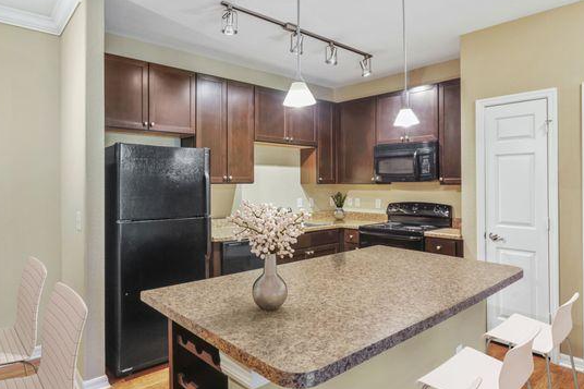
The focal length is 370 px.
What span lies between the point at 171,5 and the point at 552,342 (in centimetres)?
300

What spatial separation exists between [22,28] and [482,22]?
359cm

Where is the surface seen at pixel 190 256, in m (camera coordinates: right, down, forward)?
(-0.78, 0.48, 2.84)

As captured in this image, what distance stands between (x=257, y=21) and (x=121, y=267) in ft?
6.96

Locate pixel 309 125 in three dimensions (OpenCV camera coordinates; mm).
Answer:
(210, -813, 4420)

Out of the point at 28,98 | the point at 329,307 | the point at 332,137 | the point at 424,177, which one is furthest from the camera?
the point at 332,137

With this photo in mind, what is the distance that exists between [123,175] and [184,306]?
4.84ft

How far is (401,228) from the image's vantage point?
12.5ft

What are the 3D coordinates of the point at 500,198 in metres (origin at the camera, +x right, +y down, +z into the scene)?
(1.69, 0.03, 3.09)

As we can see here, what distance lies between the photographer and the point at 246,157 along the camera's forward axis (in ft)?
12.4

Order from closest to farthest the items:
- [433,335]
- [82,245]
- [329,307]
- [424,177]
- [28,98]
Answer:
[329,307]
[433,335]
[82,245]
[28,98]
[424,177]

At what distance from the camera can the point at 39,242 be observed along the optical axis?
2.89m

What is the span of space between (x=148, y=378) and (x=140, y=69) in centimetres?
239

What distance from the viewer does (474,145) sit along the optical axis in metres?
3.23

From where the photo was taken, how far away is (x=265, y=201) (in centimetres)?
434

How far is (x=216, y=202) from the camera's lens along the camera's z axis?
389cm

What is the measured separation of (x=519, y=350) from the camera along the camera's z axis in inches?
49.9

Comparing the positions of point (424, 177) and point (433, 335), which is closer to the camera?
point (433, 335)

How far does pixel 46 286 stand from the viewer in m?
2.93

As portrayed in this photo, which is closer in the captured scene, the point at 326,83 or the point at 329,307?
the point at 329,307

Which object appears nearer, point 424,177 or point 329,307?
point 329,307

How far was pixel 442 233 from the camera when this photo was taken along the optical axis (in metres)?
3.44

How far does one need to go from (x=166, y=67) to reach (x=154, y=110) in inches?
16.2
